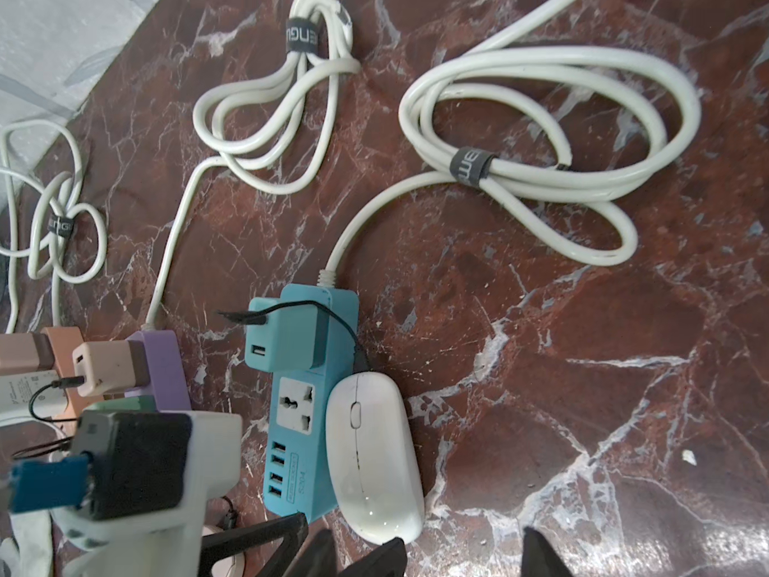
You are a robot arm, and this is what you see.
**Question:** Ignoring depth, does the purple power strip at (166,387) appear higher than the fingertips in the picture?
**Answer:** yes

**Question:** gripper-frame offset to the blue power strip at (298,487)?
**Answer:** 3.7 inches left, 5.0 inches down and 5.2 inches forward

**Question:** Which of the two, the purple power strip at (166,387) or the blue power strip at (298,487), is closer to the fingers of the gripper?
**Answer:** blue power strip

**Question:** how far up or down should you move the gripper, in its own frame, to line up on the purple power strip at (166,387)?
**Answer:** 4.7 inches down

